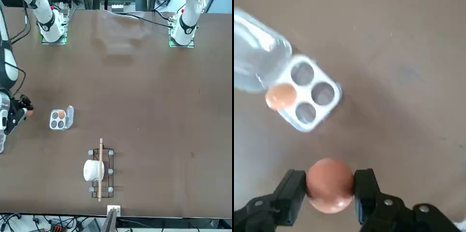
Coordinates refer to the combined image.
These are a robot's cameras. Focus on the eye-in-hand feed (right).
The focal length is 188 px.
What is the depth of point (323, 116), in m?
0.313
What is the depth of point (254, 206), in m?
0.095
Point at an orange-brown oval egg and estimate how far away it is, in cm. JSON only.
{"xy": [330, 185], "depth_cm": 12.4}
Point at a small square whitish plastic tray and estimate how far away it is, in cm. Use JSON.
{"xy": [315, 94], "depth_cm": 32.2}
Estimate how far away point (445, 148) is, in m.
0.320
